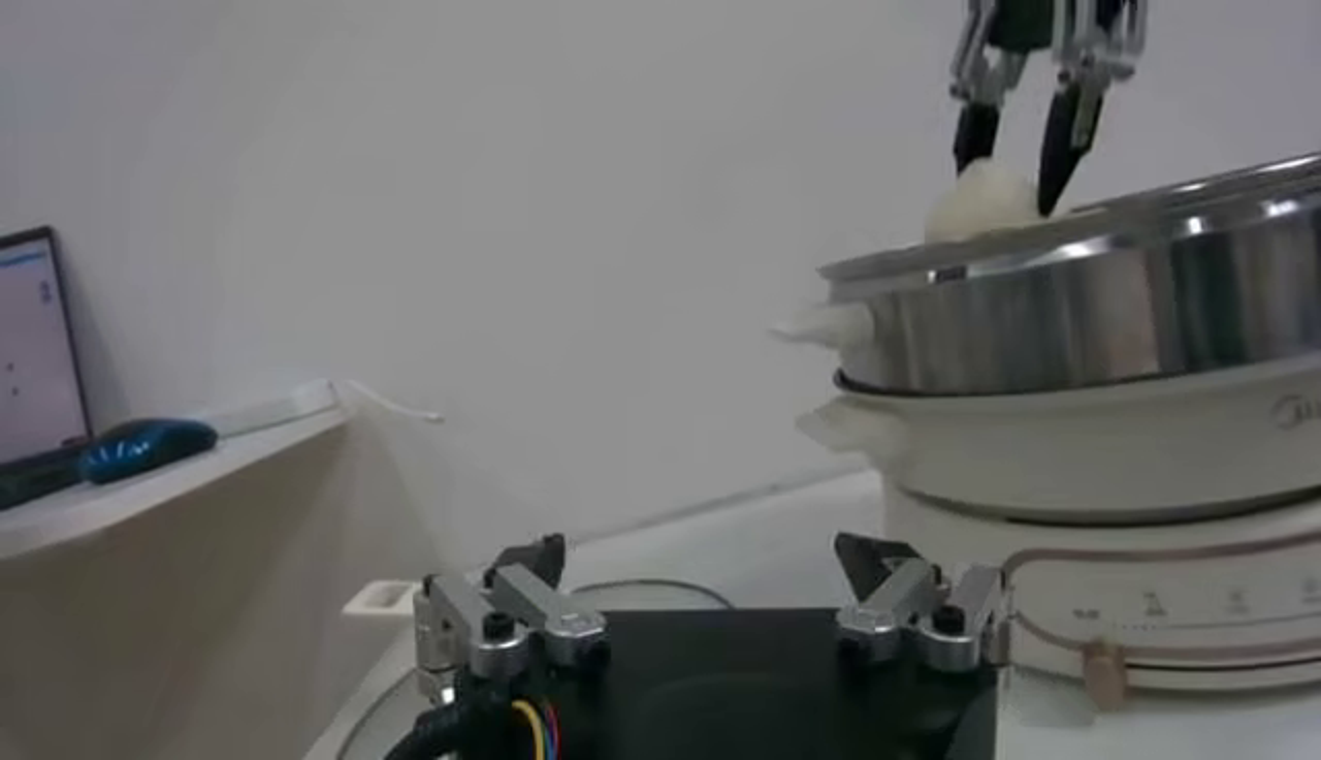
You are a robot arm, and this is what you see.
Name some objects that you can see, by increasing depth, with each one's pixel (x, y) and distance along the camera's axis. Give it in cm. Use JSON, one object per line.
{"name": "stainless steel steamer pot", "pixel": [1214, 273], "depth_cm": 26.7}
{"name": "white electric cooker", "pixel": [1113, 407], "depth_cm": 28.5}
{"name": "blue computer mouse", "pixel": [137, 447], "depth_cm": 48.4}
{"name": "laptop", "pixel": [44, 422], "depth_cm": 68.2}

